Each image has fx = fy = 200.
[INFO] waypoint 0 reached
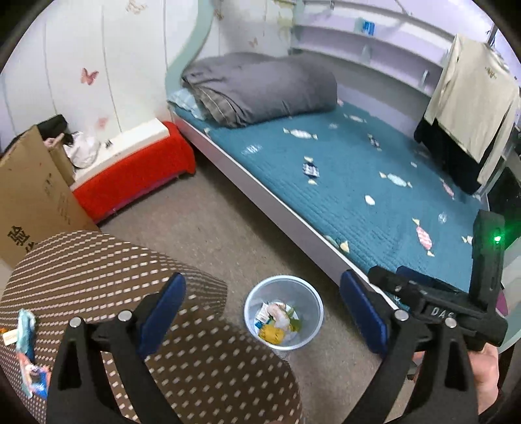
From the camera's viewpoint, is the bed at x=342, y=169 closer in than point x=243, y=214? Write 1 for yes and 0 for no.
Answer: 1
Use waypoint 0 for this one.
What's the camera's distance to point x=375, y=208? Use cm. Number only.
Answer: 61.1
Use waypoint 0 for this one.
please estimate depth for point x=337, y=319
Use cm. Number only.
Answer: 77.3
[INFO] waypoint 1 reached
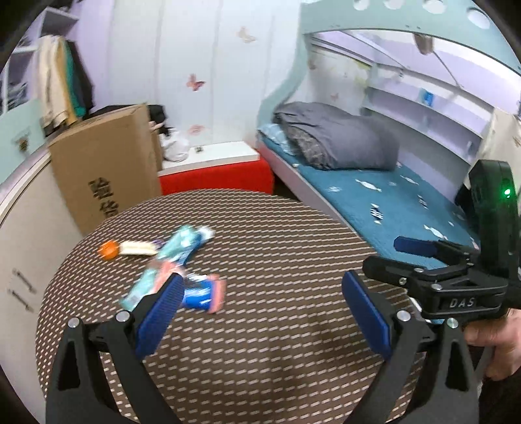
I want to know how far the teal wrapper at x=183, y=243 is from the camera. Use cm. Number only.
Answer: 26.1
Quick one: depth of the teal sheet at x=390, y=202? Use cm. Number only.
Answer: 94.5
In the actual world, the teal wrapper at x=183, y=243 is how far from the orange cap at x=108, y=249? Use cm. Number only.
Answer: 12.7
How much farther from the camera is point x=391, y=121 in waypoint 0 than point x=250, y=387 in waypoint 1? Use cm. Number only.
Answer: 98.2
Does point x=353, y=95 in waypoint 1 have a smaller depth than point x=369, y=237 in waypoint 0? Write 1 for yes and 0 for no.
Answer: 0
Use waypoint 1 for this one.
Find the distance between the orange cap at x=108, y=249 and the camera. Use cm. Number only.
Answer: 23.6
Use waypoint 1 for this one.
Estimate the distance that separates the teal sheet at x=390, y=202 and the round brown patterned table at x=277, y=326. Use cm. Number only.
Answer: 104.4
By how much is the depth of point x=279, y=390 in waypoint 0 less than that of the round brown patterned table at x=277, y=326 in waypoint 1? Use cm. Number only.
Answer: 7.8
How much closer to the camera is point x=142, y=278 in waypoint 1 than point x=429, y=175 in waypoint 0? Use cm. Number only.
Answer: 58.0
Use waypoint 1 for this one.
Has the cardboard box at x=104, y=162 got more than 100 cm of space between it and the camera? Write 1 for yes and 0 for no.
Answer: 0
